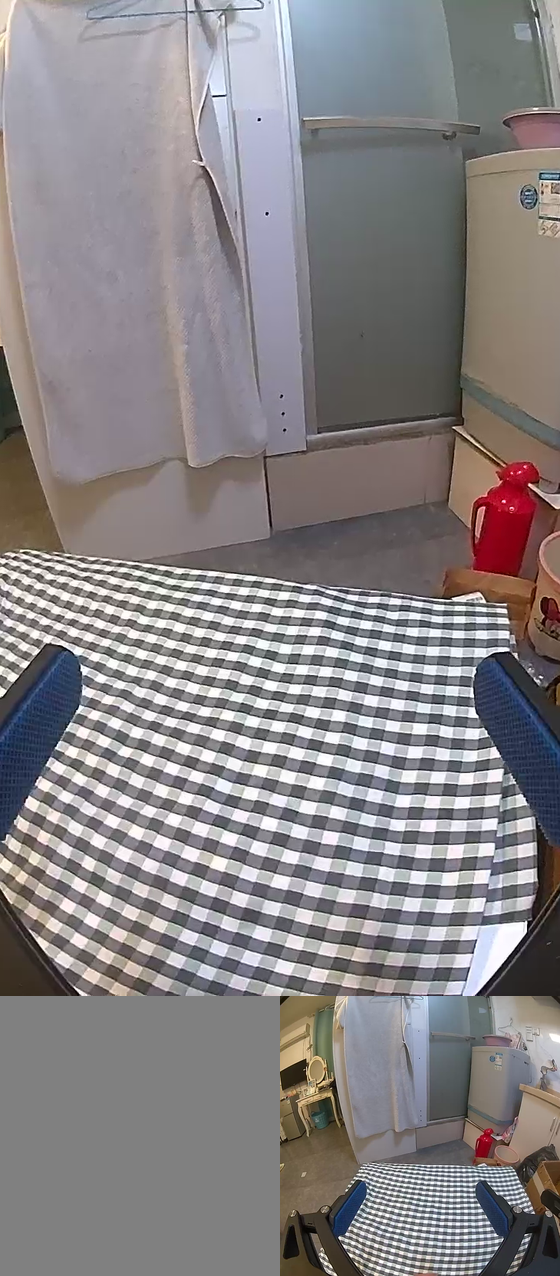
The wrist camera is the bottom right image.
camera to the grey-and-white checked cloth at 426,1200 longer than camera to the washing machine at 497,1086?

no

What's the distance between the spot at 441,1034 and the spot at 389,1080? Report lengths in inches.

approx. 25.5 inches

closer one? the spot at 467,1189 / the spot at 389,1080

the spot at 467,1189

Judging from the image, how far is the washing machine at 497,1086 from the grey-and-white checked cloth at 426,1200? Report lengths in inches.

approx. 39.8 inches

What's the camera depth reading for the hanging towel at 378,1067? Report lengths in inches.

approx. 33.2 inches

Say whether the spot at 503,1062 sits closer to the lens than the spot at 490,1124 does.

yes

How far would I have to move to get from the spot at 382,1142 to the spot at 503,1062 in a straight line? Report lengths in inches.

approx. 48.9 inches

